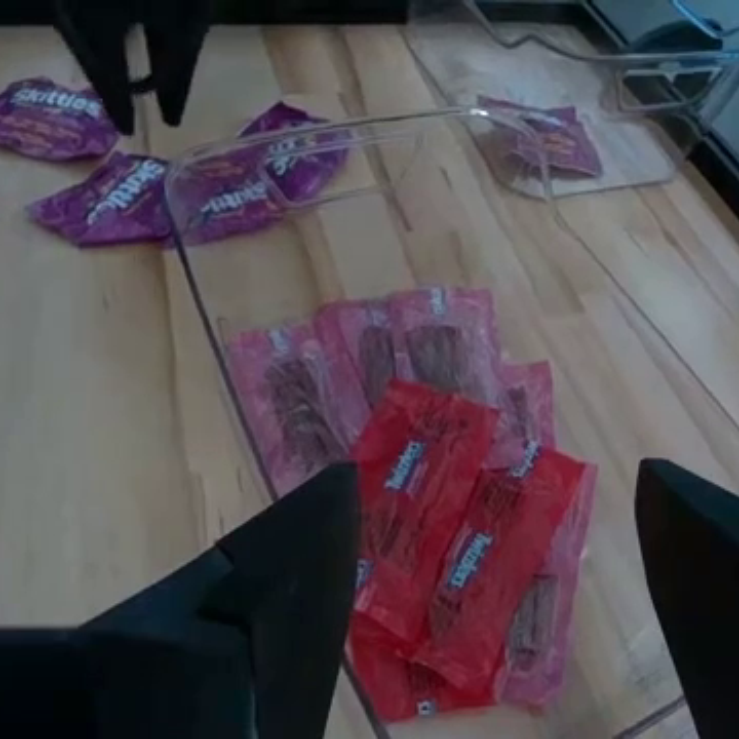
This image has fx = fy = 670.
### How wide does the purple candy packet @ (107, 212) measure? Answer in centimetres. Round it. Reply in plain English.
The width across the purple candy packet @ (107, 212) works out to 7 centimeters.

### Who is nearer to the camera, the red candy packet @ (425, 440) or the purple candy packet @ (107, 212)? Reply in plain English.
Of the red candy packet @ (425, 440) and the purple candy packet @ (107, 212), the shallower in depth is the red candy packet.

